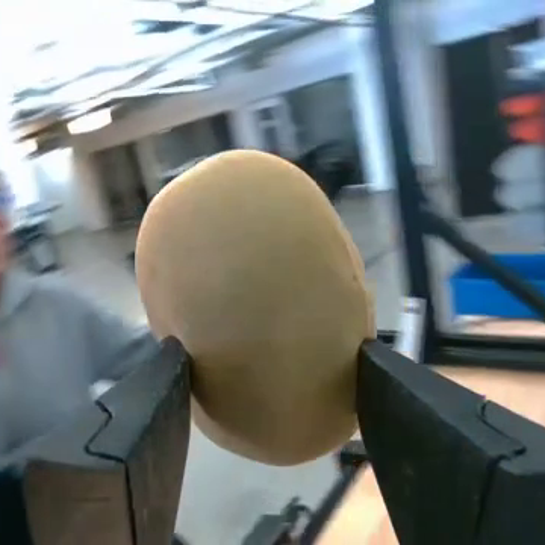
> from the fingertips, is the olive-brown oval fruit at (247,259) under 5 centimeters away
yes
